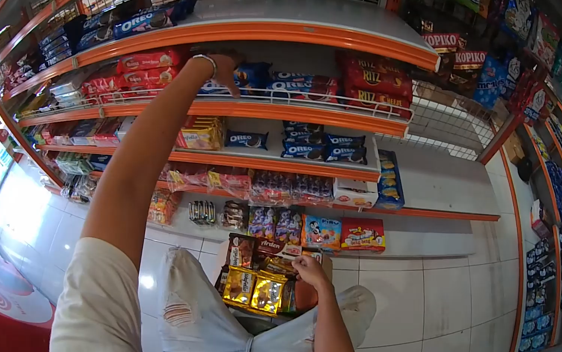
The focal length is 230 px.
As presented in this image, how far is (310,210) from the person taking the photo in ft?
3.499

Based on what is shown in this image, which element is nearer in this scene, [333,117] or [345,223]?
[333,117]

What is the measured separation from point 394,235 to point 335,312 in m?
0.679

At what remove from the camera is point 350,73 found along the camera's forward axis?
0.475 meters

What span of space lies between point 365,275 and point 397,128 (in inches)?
31.79

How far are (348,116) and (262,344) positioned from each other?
56.4cm

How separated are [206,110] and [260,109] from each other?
5.08 inches

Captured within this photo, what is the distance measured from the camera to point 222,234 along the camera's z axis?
984 millimetres

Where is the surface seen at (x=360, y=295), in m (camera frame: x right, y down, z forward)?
(0.229, 0.334, 0.561)

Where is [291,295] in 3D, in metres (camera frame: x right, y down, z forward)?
(0.041, 0.412, 0.719)

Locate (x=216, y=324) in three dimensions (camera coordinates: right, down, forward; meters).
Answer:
(-0.149, 0.348, 0.444)

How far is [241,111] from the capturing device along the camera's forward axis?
1.701 ft

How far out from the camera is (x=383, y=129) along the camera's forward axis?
52.3 centimetres

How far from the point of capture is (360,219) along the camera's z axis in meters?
1.021

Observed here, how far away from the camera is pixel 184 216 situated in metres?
1.053

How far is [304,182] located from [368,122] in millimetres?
359

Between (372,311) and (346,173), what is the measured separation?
424 mm

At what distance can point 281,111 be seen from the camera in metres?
0.520

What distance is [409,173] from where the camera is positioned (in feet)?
3.056
